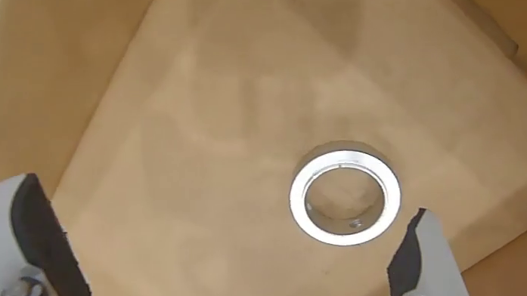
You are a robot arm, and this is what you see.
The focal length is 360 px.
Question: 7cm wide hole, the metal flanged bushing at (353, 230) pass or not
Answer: Yes

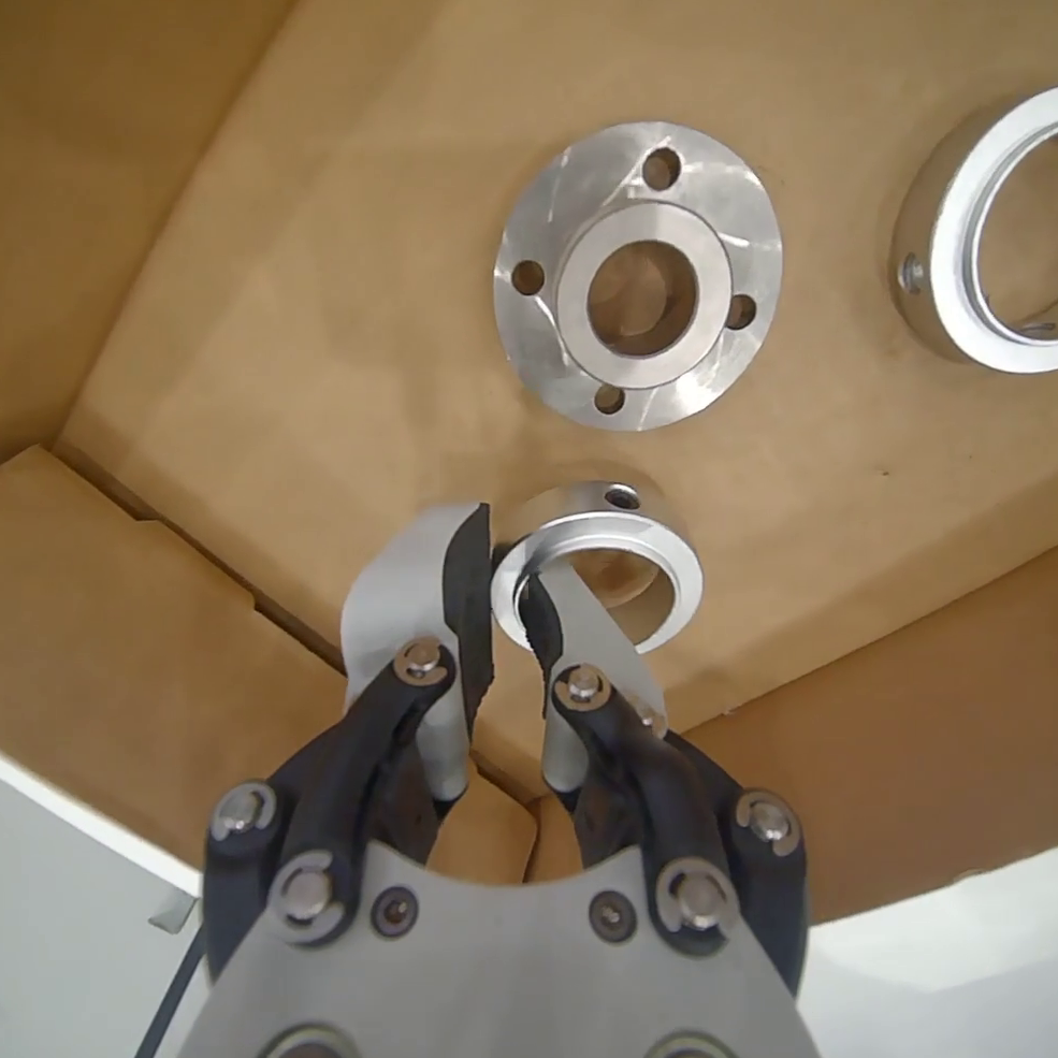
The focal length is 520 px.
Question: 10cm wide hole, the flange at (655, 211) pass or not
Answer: Yes

